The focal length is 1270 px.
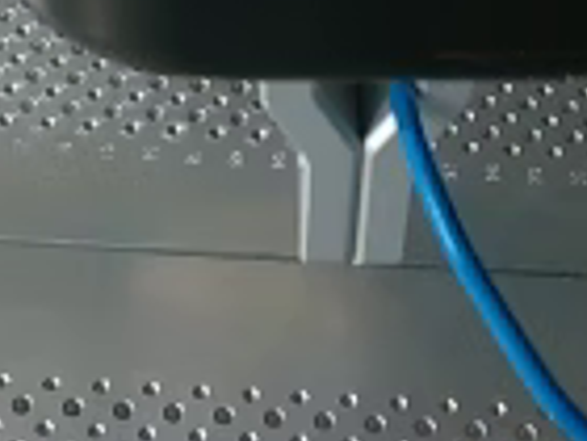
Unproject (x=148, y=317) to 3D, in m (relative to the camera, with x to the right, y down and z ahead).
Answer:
(-0.060, 0.040, 0.530)

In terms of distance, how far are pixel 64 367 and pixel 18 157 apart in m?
0.11

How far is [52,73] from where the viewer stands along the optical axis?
2.005 feet

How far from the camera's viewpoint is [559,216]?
0.58 meters

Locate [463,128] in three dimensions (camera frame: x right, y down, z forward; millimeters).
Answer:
(81, -44, 611)

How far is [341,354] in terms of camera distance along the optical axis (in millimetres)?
526

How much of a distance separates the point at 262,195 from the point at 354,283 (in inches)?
2.42

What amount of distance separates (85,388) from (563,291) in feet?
0.68

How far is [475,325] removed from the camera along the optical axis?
54.2cm

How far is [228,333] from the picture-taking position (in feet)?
1.73

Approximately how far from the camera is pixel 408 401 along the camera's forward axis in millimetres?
516

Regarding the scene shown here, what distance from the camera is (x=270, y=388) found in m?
0.51

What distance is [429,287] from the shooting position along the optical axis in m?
0.55

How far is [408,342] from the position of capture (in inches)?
20.98

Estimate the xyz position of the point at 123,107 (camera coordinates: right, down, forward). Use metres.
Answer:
(-0.081, -0.054, 0.602)
